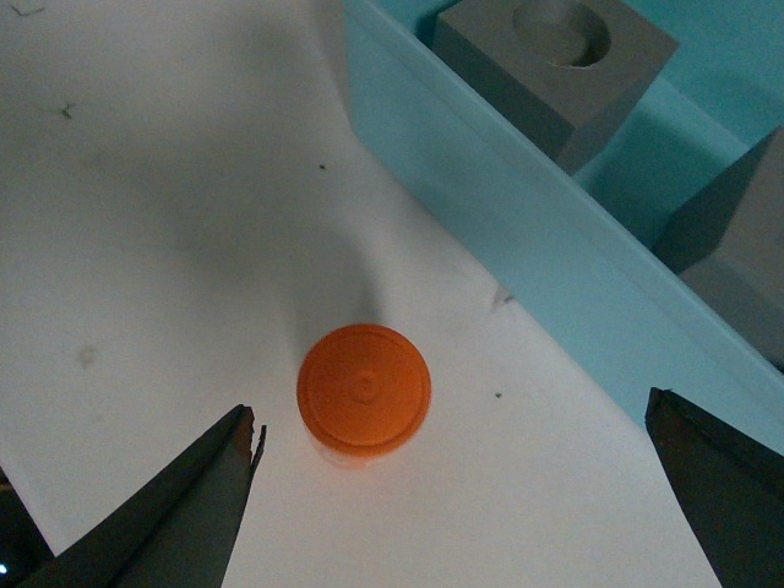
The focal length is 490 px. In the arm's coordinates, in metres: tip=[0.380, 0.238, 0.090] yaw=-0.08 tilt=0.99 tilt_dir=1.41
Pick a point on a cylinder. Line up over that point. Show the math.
Cylinder: at (364, 392)
Going straight down, the gripper lands at: (390, 457)
Gap right in the image ≈ -0.010 m
Gap up in the image ≈ 0.020 m
Image right, in the arm's axes = (cos(yaw), sin(yaw)) = (cos(-0.08), sin(-0.08)) = (0.997, -0.080)
Image up, in the arm's axes = (-sin(yaw), cos(yaw)) = (0.080, 0.997)
Move = gap right × image right + gap up × image up = -0.010 × (0.997, -0.080) + 0.020 × (0.080, 0.997) = (-0.008, 0.021) m
Goal = tip + move = (0.380, 0.238) + (-0.008, 0.021) = (0.372, 0.259) m
Distance to move = √((-0.008)² + 0.021²) = 0.022 m
Lined up before moving (within 0.02 m)? 0.022 ≥ 0.02, so no
